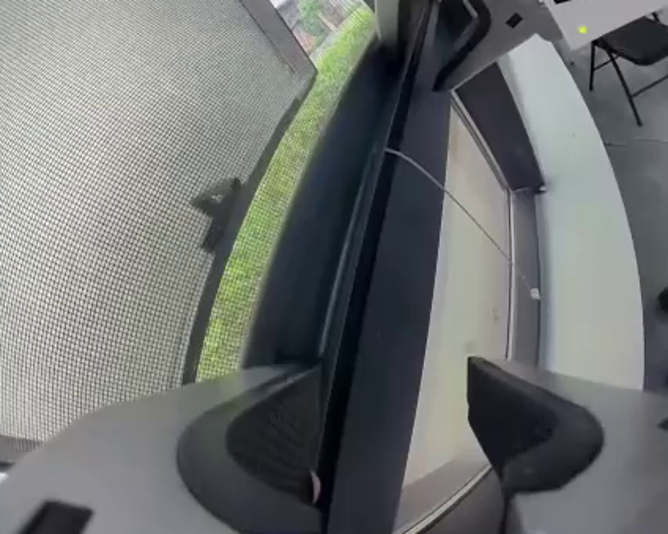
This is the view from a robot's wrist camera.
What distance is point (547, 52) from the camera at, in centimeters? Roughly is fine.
66 centimeters or so.

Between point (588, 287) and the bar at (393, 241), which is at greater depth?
Point (588, 287), I'd say.

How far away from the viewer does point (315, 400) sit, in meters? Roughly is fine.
Around 0.08 meters.

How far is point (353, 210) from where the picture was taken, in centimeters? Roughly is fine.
Roughly 11 centimeters from the viewpoint.

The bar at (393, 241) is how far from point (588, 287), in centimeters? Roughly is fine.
It's about 74 centimeters.

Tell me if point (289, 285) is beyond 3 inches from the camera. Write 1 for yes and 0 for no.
1

